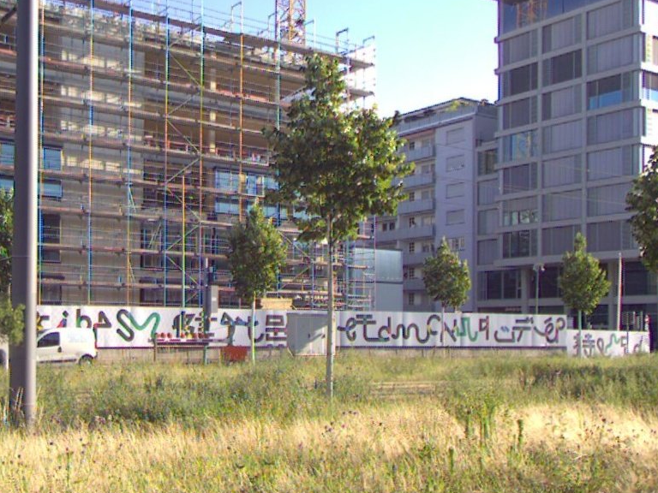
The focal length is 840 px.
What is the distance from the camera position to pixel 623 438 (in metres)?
9.45

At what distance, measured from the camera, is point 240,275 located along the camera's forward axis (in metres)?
32.0

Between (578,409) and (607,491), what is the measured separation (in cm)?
483

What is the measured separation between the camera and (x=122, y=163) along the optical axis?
51287 mm

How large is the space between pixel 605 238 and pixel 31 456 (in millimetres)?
78495

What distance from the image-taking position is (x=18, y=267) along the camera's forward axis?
10231 mm

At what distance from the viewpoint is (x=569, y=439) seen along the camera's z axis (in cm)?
933

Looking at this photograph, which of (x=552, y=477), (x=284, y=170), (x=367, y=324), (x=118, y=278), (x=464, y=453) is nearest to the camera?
(x=552, y=477)

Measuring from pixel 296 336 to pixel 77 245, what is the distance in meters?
18.3

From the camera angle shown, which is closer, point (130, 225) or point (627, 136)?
point (130, 225)

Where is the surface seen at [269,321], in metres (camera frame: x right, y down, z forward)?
(-3.44, 4.09, 48.49)

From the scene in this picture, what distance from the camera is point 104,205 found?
5015cm

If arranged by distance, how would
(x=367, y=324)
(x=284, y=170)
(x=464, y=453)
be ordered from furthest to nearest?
(x=367, y=324)
(x=284, y=170)
(x=464, y=453)

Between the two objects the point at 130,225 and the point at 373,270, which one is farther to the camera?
the point at 373,270

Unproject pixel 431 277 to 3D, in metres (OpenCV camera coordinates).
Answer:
(4.19, 1.33, 38.09)

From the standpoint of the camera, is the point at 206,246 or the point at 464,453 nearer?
the point at 464,453

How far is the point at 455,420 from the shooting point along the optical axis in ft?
34.8

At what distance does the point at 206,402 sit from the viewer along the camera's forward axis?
11.3 m

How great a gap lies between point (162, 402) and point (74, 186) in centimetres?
4061

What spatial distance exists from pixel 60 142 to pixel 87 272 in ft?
25.0

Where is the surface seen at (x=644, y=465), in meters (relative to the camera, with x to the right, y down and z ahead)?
(2.80, 1.94, 8.41)

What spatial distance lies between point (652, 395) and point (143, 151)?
4222 centimetres

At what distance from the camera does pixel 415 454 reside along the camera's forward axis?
832 centimetres
